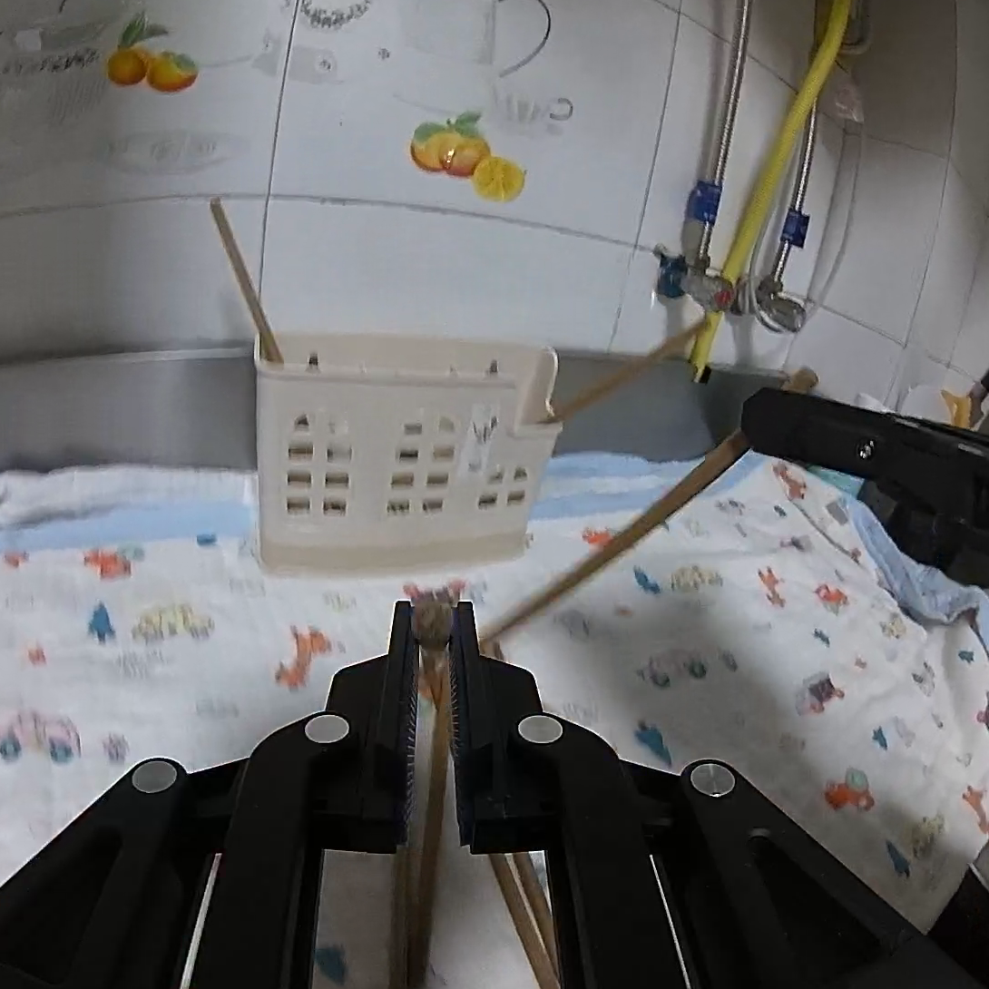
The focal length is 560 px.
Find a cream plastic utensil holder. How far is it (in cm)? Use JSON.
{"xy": [396, 456], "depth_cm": 32.3}
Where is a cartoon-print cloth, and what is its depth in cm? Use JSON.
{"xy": [21, 662], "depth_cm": 23.8}
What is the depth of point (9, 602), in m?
0.269
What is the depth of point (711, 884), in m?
0.048
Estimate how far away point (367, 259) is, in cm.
39.5
